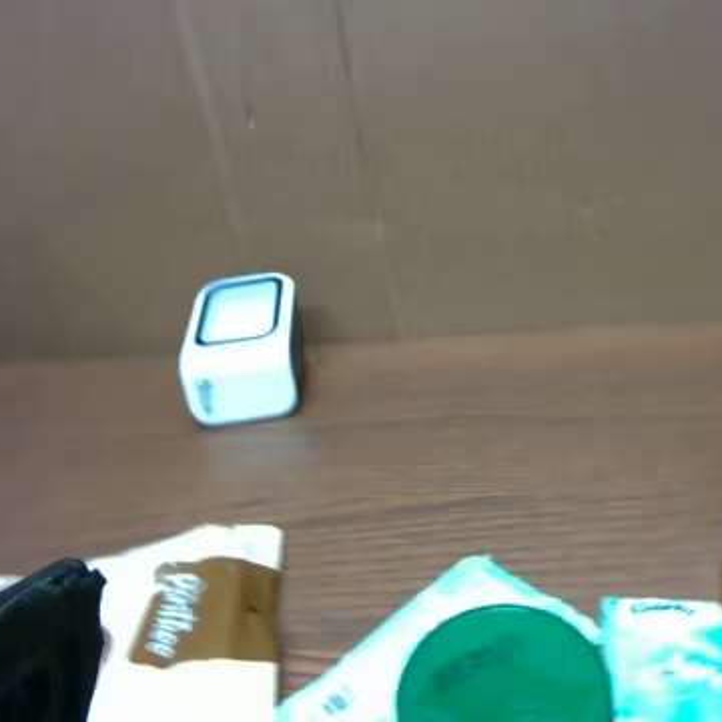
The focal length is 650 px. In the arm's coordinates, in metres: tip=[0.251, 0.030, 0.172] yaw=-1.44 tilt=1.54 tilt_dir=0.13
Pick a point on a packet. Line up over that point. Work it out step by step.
Packet: at (670, 638)
Where the gripper would land: below the picture
Gap right in the picture: about 0.071 m
Gap up in the picture: about 0.118 m
Picture right, in the arm's axes = (cos(yaw), sin(yaw)) = (cos(-1.44), sin(-1.44)) = (0.130, -0.991)
Picture up, in the arm's axes = (-sin(yaw), cos(yaw)) = (0.991, 0.130)
Move = gap right * picture right + gap up * picture up = 0.071 * (0.130, -0.991) + 0.118 * (0.991, 0.130) = (0.126, -0.055) m
Target = tip + move = (0.251, 0.030) + (0.126, -0.055) = (0.377, -0.025) m
Distance to move = sqrt(0.126^2 + (-0.055)^2) = 0.137 m
Already lined up (within 0.02 m)? 0.137 >= 0.02, so no
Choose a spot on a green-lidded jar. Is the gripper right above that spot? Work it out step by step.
Green-lidded jar: at (504, 664)
Where the gripper would land: below the picture
Gap right in the picture: about 0.005 m
Gap up in the picture: about 0.062 m
Picture right, in the arm's axes = (cos(yaw), sin(yaw)) = (cos(-1.44), sin(-1.44)) = (0.130, -0.991)
Picture up, in the arm's axes = (-sin(yaw), cos(yaw)) = (0.991, 0.130)
Move = gap right * picture right + gap up * picture up = 0.005 * (0.130, -0.991) + 0.062 * (0.991, 0.130) = (0.062, 0.003) m
Target = tip + move = (0.251, 0.030) + (0.062, 0.003) = (0.313, 0.033) m
Distance to move = sqrt(0.062^2 + 0.003^2) = 0.062 m
Lined up (within 0.02 m)? 0.062 >= 0.02, so no
